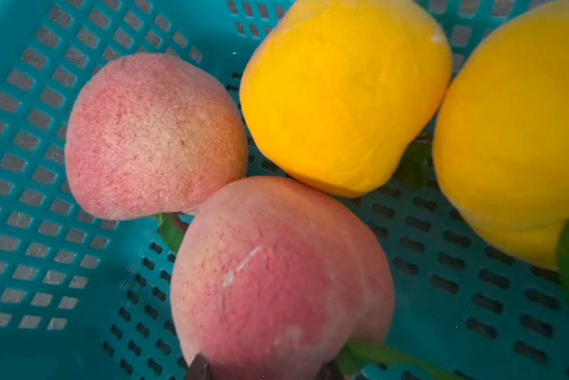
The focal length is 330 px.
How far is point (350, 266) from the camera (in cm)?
9.2
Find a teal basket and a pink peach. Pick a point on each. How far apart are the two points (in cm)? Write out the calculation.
Teal basket: at (6, 9), depth ≈ 13.4 cm
Pink peach: at (275, 288), depth ≈ 8.6 cm
Offset across the image ≈ 13.9 cm
Depth offset = 13.4 - 8.6 = 4.8 cm
Straight-line distance = sqrt(offset across the image^2 + depth offset^2) = sqrt(13.9^2 + 4.8^2) = 14.7 cm
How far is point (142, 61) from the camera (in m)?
0.132
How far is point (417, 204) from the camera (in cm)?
14.8
